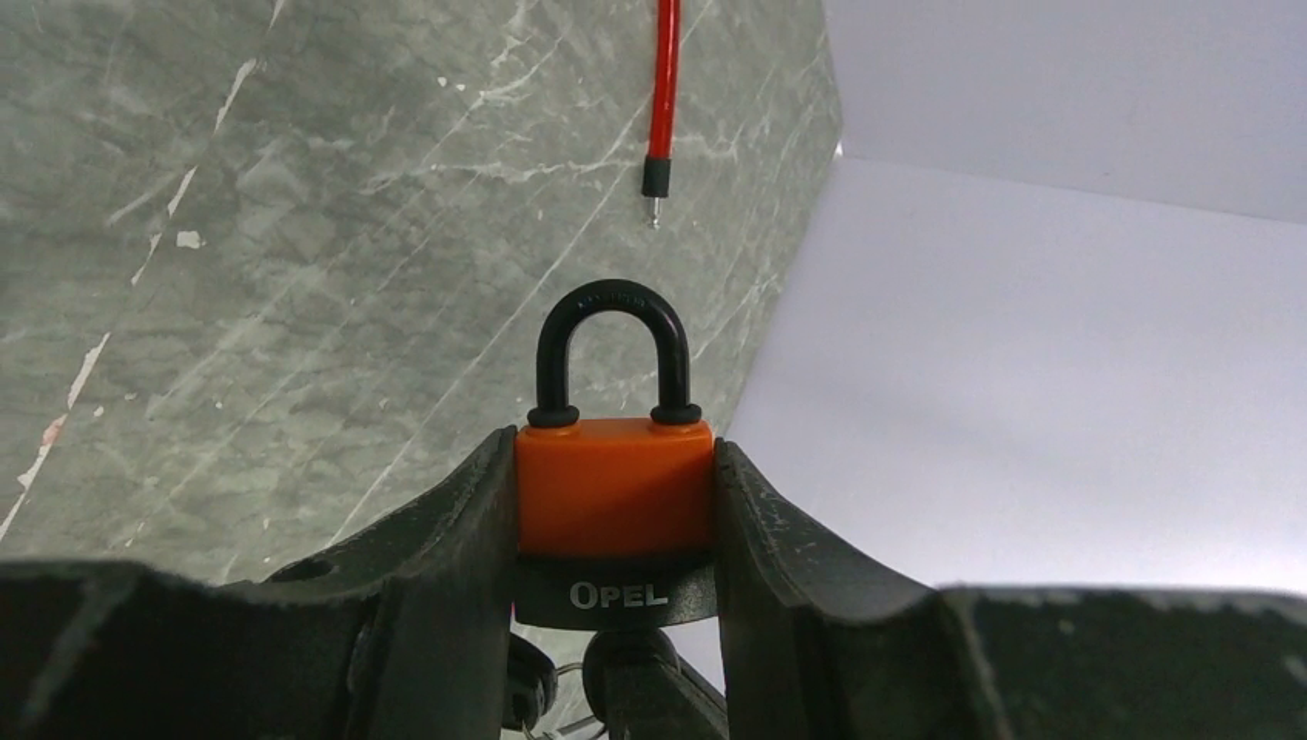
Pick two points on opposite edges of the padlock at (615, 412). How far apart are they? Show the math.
Actual size ≈ 7.1 cm
Endpoints: (615, 279), (615, 628)
Apparent size = 628 - 279 = 349 px
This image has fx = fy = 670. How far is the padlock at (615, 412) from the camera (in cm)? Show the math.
Depth = focal length · actual size / apparent size = 670 · 7.1 / 349 = 13.6 cm
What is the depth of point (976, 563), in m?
0.673
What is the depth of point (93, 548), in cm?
21.6
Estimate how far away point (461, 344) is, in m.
0.339
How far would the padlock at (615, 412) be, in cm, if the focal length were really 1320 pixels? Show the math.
Depth = focal length · actual size / apparent size = 1320 · 7.1 / 349 = 26.9 cm
